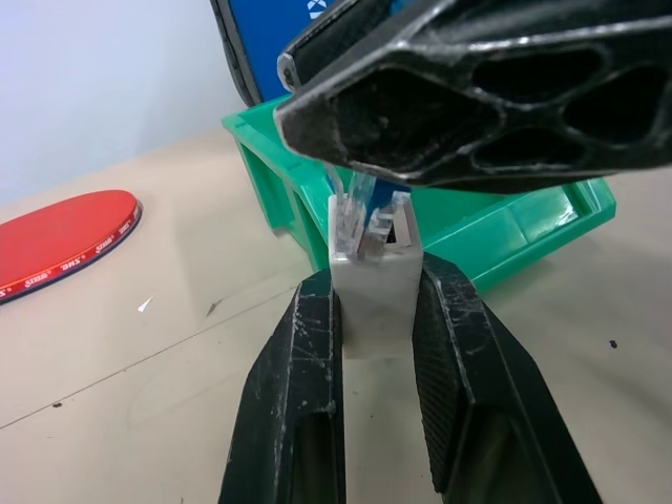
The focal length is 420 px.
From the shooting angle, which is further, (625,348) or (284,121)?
(625,348)

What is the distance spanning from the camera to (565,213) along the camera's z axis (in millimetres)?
174

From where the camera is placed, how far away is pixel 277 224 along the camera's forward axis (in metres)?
0.268

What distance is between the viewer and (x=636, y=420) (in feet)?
0.397

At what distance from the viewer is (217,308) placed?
22.4cm

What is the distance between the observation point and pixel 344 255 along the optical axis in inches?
3.04

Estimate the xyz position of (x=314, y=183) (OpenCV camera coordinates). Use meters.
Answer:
(-0.008, -0.025, 0.147)

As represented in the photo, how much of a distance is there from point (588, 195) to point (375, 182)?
0.477ft

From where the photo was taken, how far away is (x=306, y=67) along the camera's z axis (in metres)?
0.086

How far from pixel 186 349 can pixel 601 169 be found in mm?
190

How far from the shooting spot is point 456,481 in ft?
0.211

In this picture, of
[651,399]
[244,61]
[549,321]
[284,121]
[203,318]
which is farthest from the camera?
[244,61]

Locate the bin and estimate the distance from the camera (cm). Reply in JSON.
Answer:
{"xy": [505, 226], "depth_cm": 16.6}

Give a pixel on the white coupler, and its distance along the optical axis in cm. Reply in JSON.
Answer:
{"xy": [375, 284], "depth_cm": 8.0}

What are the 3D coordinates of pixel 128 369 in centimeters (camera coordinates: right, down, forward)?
(-10.1, 5.7, 20.0)

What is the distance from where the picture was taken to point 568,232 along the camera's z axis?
0.170 meters

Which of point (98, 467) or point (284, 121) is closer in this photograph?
point (284, 121)

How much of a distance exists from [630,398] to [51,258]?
13.78 inches

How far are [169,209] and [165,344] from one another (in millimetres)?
188
